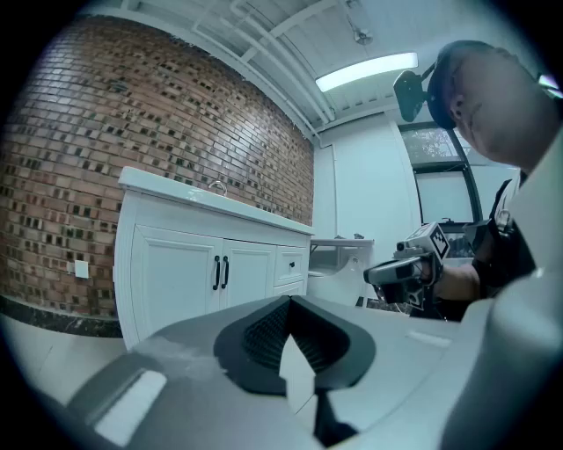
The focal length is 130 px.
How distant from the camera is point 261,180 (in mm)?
1217

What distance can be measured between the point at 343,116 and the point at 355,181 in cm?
120.7

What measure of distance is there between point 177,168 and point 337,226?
1.767 meters

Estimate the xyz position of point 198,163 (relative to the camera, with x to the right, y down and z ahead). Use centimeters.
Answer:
(-59.6, -43.8, 78.0)

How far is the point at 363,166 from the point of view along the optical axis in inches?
61.51

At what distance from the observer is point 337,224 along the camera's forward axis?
170.0 cm

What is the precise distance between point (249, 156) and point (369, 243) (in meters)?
1.325

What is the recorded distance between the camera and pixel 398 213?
1250mm

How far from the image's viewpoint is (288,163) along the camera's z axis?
5.053 ft

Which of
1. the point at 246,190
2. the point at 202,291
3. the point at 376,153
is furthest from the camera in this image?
the point at 376,153

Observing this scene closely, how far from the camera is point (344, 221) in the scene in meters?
1.647

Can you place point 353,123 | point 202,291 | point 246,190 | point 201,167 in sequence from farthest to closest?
point 353,123 → point 246,190 → point 201,167 → point 202,291

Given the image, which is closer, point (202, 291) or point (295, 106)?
point (202, 291)

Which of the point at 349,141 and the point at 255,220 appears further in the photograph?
the point at 349,141

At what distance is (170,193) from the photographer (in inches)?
12.31

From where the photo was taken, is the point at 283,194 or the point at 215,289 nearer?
the point at 215,289

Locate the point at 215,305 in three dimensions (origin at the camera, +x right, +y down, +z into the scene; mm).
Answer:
(-265, 308, 439)

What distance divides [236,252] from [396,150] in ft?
7.025

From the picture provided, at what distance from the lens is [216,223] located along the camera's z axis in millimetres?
470

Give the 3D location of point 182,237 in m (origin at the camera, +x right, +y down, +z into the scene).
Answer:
(-0.334, 0.037, 0.374)

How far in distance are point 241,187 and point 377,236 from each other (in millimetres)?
1550

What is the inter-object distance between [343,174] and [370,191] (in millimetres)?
466

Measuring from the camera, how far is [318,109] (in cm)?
158.0
